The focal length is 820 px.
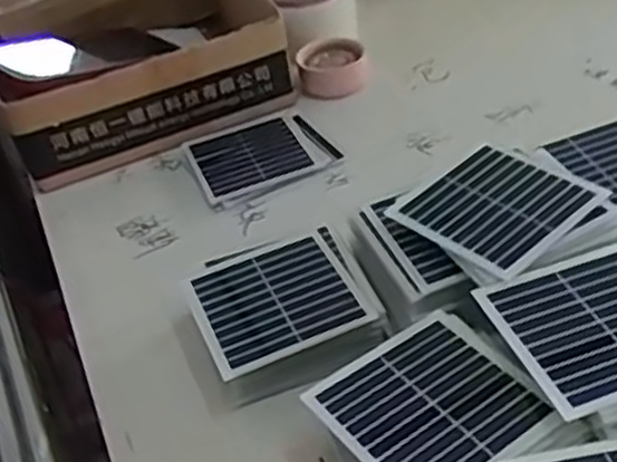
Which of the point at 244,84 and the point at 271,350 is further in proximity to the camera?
the point at 244,84

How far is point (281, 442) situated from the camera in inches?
17.08

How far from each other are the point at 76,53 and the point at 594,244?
49.0 cm

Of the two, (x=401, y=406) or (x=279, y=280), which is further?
(x=279, y=280)

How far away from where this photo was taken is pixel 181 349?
49.6 centimetres

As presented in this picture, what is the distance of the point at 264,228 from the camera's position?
23.03 inches

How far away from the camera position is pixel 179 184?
0.631m

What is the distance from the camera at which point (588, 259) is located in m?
0.428

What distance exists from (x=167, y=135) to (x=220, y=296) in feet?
0.700

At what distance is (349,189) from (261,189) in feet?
0.215

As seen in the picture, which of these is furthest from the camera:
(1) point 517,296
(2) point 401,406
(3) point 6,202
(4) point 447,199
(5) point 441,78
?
(3) point 6,202

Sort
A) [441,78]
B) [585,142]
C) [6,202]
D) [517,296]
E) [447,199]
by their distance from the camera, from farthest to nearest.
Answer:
[6,202]
[441,78]
[585,142]
[447,199]
[517,296]

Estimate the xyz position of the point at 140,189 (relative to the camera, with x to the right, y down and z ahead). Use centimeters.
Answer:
(-12.8, -3.2, 62.7)

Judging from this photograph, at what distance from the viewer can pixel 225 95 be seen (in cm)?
66.1

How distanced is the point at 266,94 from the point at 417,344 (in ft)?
1.088

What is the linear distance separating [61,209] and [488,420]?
391 mm

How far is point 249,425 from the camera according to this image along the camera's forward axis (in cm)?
43.9

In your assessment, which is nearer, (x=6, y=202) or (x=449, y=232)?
(x=449, y=232)

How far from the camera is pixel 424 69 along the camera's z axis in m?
0.719

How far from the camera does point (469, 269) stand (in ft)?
1.432

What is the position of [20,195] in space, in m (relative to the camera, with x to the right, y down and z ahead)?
(-0.384, -0.047, 1.106)

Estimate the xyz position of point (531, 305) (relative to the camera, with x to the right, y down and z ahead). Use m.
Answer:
(0.116, 0.039, 0.425)

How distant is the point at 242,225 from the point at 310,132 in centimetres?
11.5
